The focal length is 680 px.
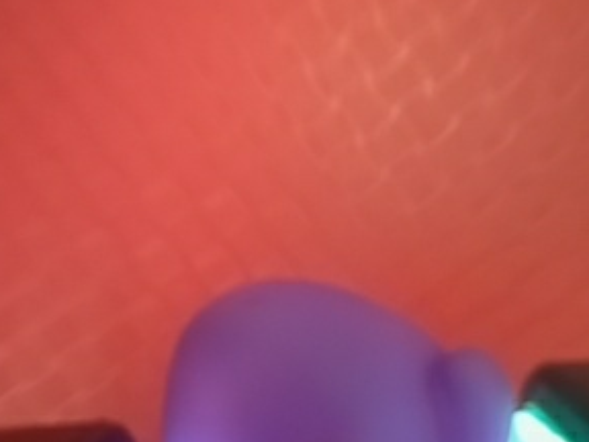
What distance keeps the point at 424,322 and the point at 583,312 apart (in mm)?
32

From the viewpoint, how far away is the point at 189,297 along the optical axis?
0.132 meters

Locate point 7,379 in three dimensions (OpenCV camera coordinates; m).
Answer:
(-0.057, 0.031, 0.133)

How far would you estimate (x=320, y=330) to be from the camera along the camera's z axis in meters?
0.121

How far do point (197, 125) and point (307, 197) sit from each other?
0.025 meters

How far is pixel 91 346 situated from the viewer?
133 mm

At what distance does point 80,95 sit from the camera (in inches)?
5.16

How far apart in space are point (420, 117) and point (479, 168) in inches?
0.60

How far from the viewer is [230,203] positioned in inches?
5.16

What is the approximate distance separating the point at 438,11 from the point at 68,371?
10.0 centimetres

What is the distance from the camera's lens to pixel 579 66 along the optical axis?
12.8 centimetres

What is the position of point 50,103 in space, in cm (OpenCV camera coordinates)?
(-4.7, -2.3, 13.1)

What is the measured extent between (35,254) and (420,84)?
0.081 meters

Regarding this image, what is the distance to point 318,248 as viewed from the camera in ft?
0.430

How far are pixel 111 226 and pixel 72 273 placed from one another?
0.47 inches

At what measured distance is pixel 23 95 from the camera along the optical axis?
5.17 inches

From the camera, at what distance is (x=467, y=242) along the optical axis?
13.0cm

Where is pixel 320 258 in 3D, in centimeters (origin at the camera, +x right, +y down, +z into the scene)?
(0.5, 0.7, 13.1)
